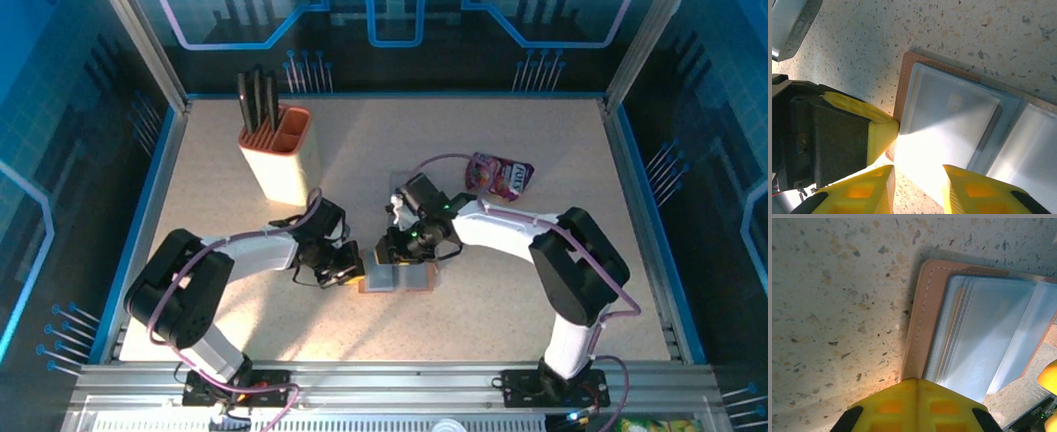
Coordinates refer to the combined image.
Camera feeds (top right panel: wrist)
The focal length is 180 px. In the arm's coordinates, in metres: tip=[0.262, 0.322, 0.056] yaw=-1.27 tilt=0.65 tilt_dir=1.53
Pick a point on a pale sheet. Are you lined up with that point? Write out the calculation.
Pale sheet: at (950, 115)
Where the gripper would land if lowered vertically: (946, 148)
Gap right in the picture ≈ 0.002 m
Gap up in the picture ≈ 0.024 m
Picture right, in the arm's axes = (cos(yaw), sin(yaw)) = (cos(-1.27), sin(-1.27)) = (0.296, -0.955)
Picture up, in the arm's axes = (-sin(yaw), cos(yaw)) = (0.955, 0.296)
Move = gap right × picture right + gap up × picture up = 0.002 × (0.296, -0.955) + 0.024 × (0.955, 0.296) = (0.024, 0.005) m
Target = tip + move = (0.262, 0.322) + (0.024, 0.005) = (0.286, 0.327) m
Distance to move = √(0.024² + 0.005²) = 0.025 m
Lined up (within 0.02 m)? 0.025 ≥ 0.02, so no
